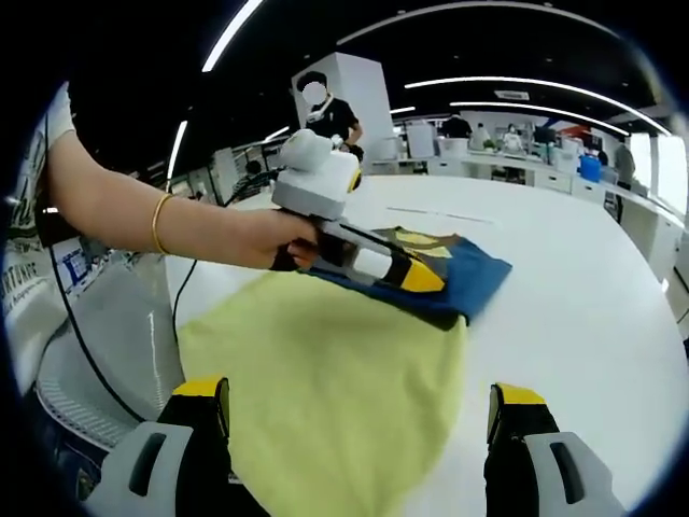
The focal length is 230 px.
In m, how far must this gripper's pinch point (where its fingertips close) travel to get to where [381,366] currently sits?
0.059

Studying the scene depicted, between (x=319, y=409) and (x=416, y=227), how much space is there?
1.318ft

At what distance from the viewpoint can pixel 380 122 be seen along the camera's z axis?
2.828m

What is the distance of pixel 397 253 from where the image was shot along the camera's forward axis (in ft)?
0.686

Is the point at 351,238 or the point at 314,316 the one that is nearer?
the point at 351,238

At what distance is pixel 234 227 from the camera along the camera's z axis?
0.621ft

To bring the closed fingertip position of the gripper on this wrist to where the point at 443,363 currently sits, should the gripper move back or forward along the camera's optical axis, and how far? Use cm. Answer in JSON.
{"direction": "forward", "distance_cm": 4.4}

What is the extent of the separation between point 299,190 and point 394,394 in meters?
0.185

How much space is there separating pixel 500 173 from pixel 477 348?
16.179ft

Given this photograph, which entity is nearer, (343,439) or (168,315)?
(343,439)

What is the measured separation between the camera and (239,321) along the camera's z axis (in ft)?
0.905

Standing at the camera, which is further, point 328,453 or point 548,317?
point 548,317

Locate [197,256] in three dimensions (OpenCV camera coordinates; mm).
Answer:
(-163, -21, 195)

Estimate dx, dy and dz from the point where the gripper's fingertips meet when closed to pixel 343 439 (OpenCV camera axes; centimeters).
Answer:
(-1.9, 6.0, 0.5)

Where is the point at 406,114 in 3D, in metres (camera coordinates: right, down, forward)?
(1.351, -4.274, 4.787)

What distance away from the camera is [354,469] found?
0.112 m

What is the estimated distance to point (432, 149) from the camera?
7.267ft

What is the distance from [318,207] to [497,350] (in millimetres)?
209

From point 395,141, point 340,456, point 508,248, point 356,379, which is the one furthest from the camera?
point 395,141

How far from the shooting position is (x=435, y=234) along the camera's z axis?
1.369 feet

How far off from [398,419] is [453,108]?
662.8 centimetres

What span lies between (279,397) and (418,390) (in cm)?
11.7

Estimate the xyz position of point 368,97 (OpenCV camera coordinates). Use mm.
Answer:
(202, -2638, 2584)

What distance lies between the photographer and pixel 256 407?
0.165 m

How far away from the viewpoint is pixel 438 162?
2.166 meters

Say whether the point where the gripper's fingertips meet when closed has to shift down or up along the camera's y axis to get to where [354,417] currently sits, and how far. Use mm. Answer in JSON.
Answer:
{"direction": "down", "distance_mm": 49}

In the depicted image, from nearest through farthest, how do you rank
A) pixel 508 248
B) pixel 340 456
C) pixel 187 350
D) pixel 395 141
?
pixel 340 456 < pixel 187 350 < pixel 508 248 < pixel 395 141
